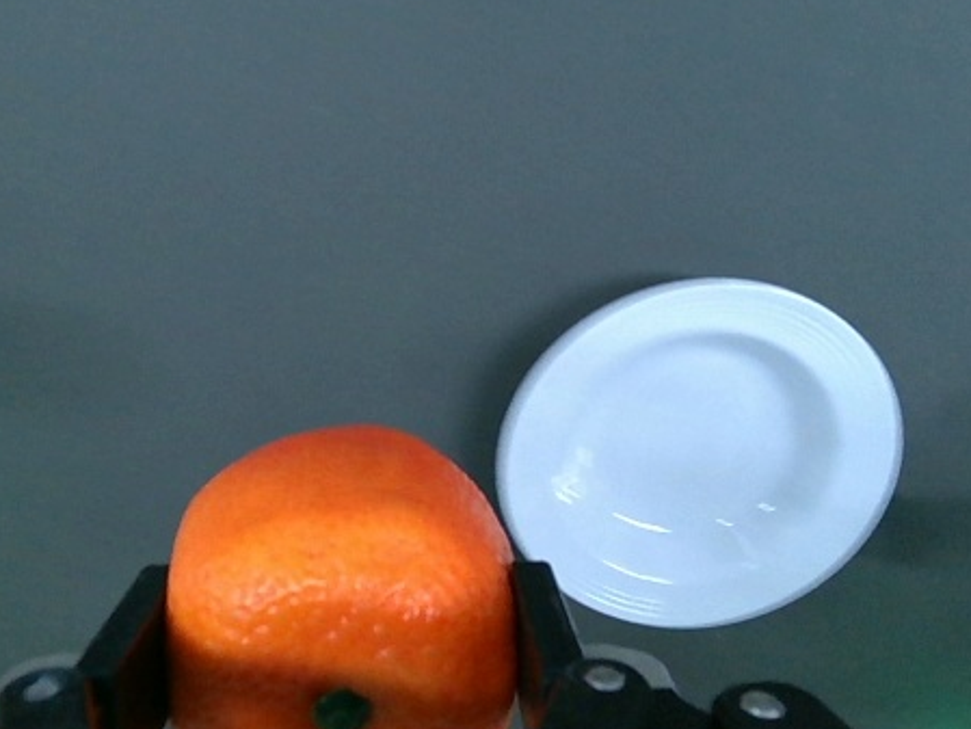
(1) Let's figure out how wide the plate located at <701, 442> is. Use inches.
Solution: 9.1
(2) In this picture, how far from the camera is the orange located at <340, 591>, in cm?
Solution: 13.0
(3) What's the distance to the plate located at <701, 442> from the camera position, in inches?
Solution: 19.3
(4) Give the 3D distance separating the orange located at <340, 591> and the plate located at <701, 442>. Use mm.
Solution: 405
